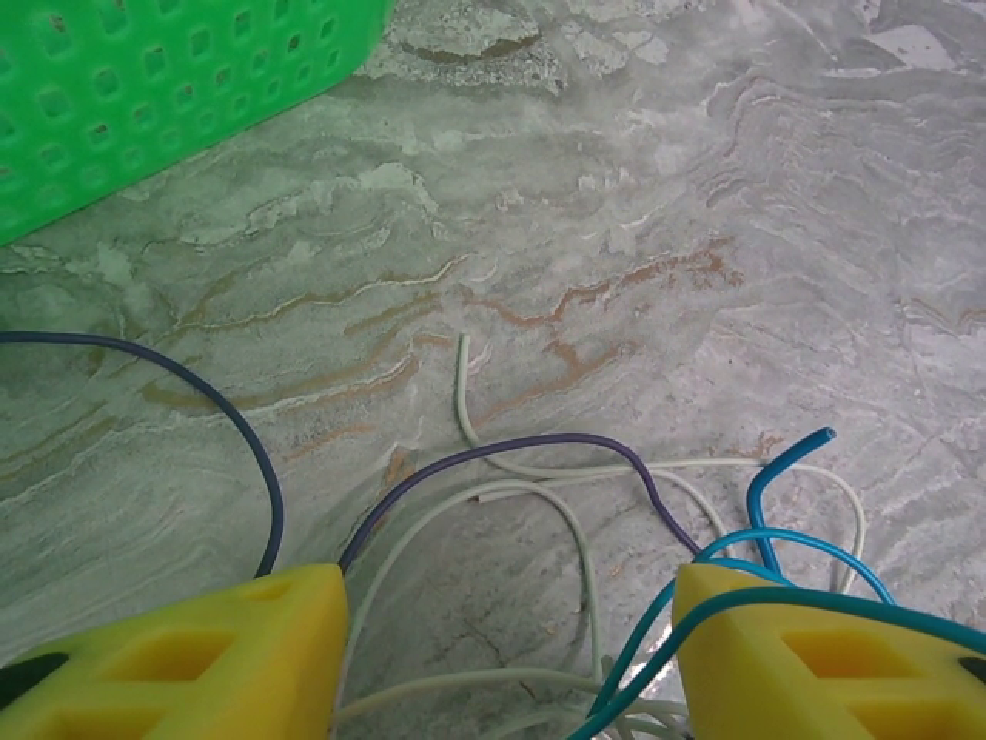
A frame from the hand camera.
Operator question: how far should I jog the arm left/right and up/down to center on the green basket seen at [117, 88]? That's 0.057 metres left and 0.071 metres up.
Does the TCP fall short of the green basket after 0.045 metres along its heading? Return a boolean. False
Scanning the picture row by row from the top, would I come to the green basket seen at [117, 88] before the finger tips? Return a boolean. True.
